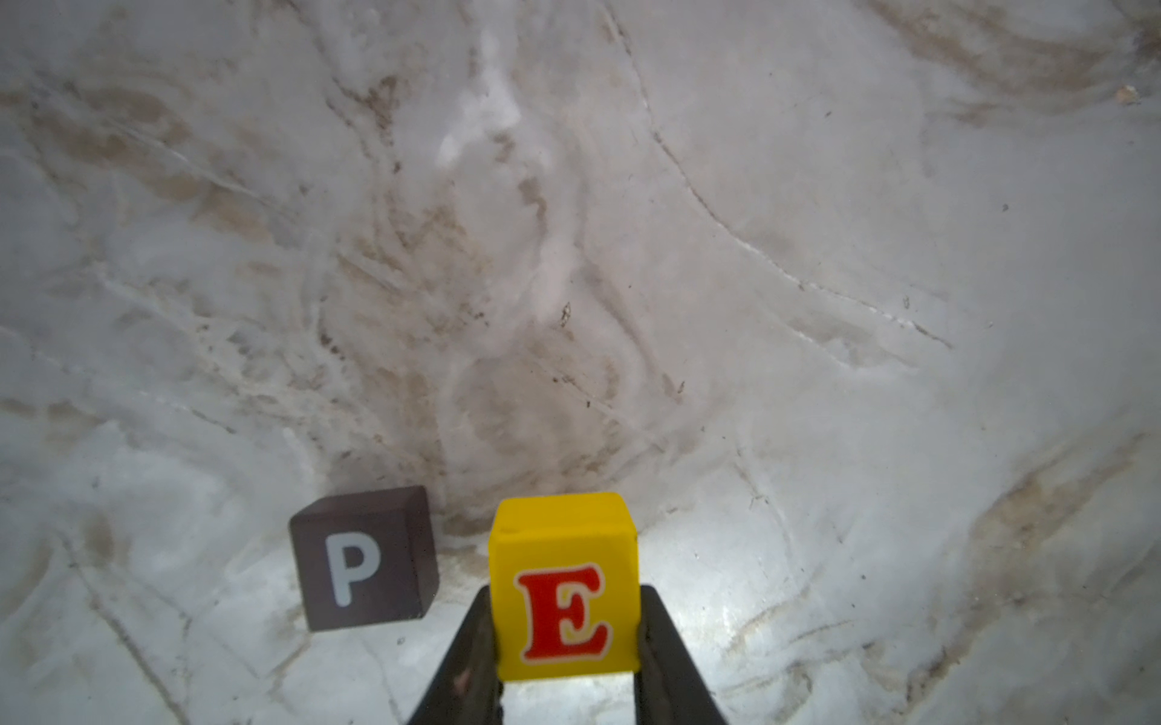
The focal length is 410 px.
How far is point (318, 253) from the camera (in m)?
0.110
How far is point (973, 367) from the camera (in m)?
0.116
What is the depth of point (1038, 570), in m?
0.122
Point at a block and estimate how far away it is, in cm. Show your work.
Pixel: (562, 542)
Endpoints: (490, 591), (638, 581)
Apparent size = √((638 − 490)² + (591 − 581)²) = 148 px
True size ≈ 2.8 cm
Distance = focal length × true size / apparent size = 410 × 2.8 / 148 = 7.8 cm
